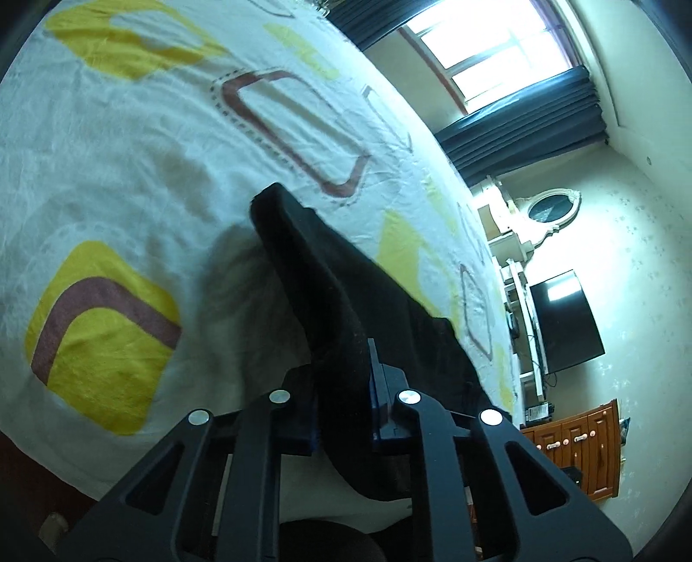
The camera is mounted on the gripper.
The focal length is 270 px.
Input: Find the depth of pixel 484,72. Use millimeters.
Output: 2046
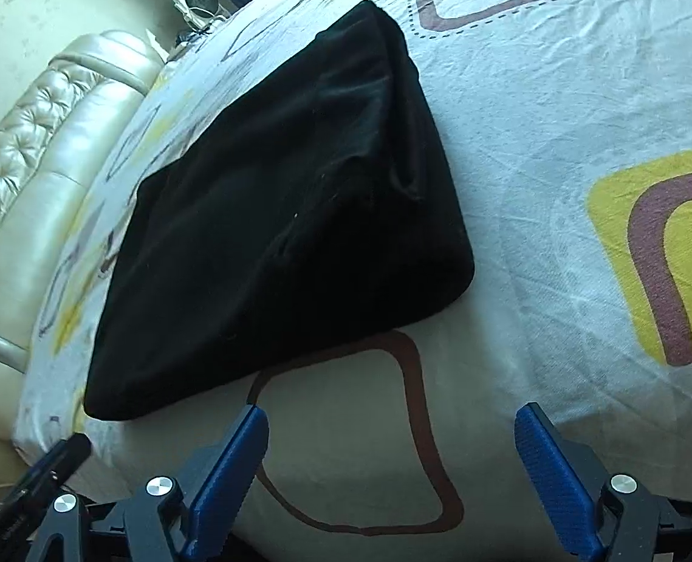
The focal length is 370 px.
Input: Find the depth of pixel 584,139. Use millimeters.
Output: 125
